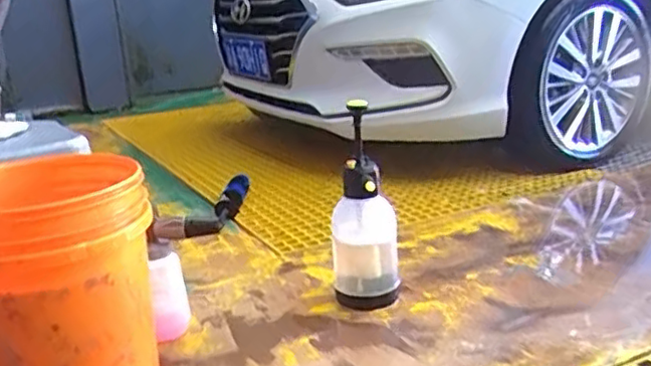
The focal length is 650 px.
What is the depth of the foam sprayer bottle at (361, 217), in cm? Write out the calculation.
Edge pixels: (357, 99), (368, 309)
Physical span ≈ 41.0 cm
Span in the image = √((368 − 357)² + (309 − 99)²) = 210 px
Distance = focal length × physical span / span in the image = 650 × 41.0 / 210 = 126.9 cm
